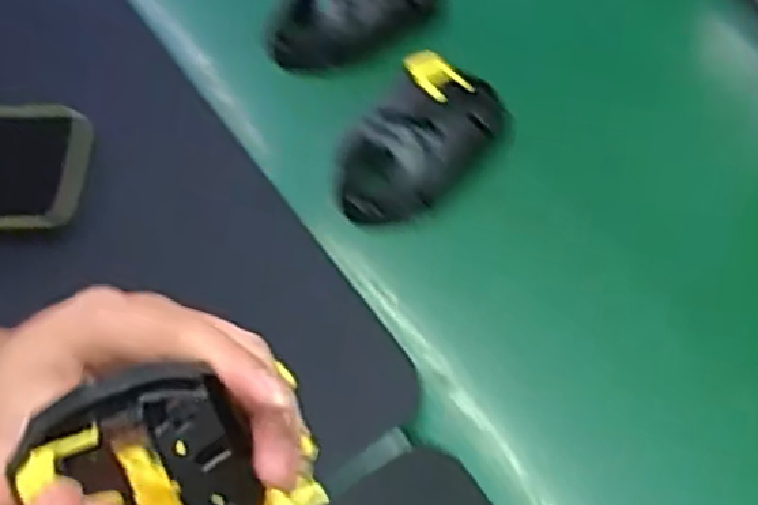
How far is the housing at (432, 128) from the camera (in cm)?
49.9
